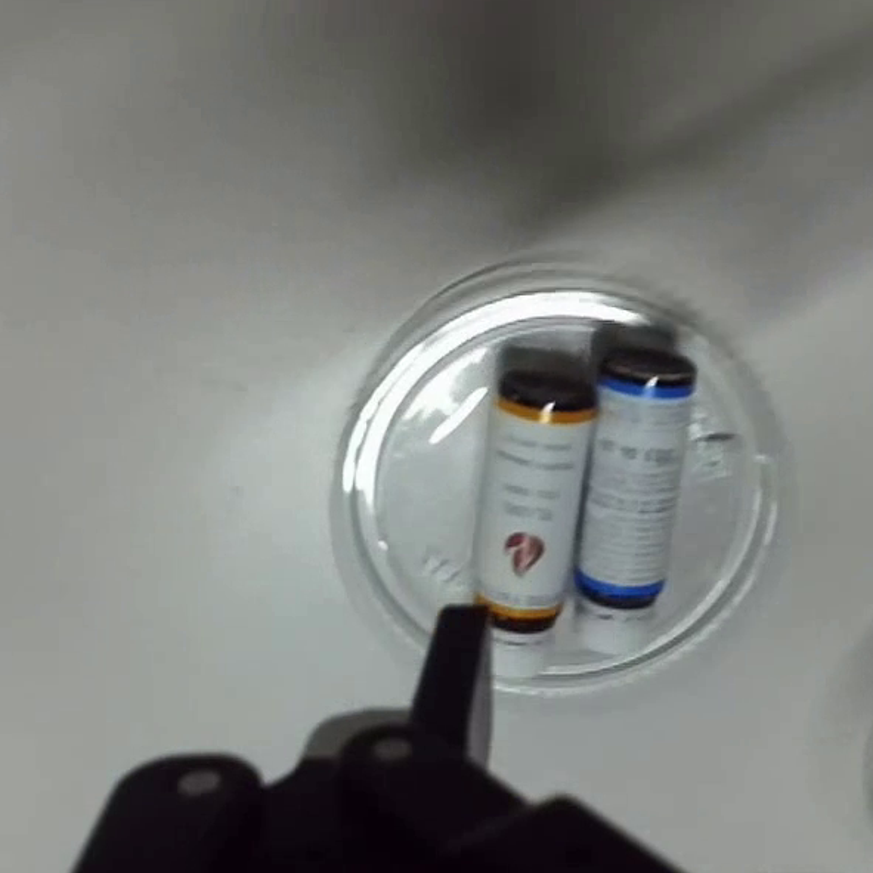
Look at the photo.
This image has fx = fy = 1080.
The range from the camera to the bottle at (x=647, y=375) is 0.257 m.
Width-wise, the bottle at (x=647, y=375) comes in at 0.023 m.
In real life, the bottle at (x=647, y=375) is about 0.085 m long.
